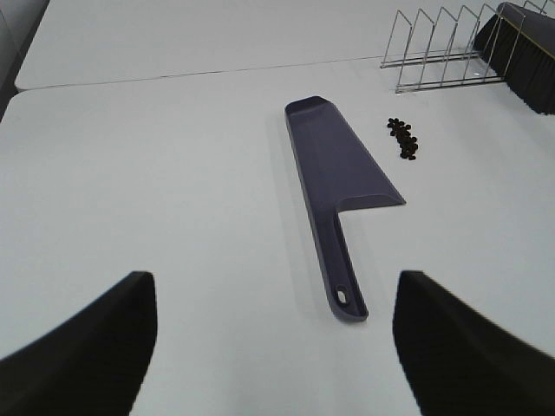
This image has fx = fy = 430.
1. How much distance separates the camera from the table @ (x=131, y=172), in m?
0.505 meters
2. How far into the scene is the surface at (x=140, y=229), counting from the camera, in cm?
44.9 centimeters
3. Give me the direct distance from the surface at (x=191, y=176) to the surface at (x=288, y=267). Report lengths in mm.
167 millimeters
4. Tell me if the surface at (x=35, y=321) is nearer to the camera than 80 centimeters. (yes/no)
yes
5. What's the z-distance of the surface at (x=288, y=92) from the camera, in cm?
61.2 centimeters
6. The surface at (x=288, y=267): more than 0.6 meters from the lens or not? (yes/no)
no
